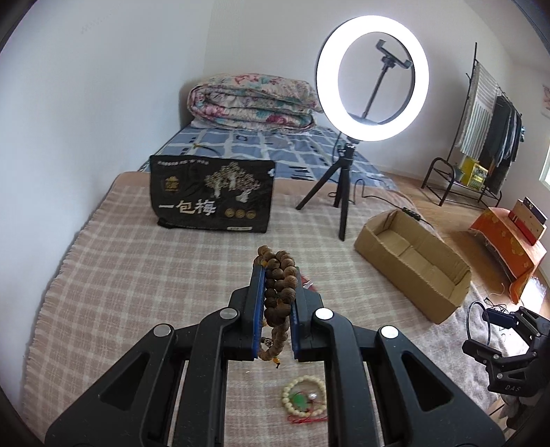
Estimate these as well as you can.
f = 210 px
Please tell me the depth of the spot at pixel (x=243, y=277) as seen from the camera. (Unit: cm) approximately 34.4 cm
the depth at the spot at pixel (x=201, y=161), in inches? approximately 13.8 in
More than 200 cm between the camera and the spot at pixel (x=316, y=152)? no
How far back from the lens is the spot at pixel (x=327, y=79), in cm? approximately 27.6 cm
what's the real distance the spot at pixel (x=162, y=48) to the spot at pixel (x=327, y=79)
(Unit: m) approximately 0.732 m
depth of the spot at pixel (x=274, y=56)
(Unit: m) approximately 1.204 m
